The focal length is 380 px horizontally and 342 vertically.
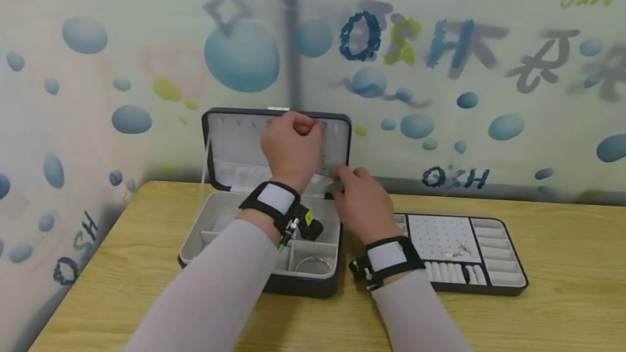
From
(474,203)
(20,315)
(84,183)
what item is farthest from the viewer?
(474,203)

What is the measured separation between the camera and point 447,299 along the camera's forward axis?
57.3 centimetres

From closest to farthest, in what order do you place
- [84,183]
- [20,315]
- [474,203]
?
[20,315], [84,183], [474,203]

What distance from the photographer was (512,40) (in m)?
0.545

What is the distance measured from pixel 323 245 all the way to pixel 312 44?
353 millimetres

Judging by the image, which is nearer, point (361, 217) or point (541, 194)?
point (361, 217)

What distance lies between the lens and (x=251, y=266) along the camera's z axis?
0.424 m

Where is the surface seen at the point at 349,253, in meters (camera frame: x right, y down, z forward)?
(0.061, 0.145, 0.641)

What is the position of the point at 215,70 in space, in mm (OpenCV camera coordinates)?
(-156, -188, 594)

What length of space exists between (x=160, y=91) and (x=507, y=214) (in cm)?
66.1

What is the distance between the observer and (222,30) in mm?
548

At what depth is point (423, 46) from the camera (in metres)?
0.563

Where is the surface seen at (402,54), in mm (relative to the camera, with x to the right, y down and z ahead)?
(140, -212, 583)

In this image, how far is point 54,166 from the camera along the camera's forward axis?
0.554 m

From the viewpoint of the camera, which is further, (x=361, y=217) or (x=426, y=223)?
(x=426, y=223)

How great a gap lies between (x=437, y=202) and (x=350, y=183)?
230 millimetres

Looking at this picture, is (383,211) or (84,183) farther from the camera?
(84,183)

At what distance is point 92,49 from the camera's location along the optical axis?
56.2 cm

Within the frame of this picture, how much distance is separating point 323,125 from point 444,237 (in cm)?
28.8

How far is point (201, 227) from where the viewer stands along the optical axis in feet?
2.069

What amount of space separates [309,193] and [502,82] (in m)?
0.372

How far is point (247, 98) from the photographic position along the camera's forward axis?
2.076 feet

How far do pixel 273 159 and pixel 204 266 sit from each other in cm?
18.9
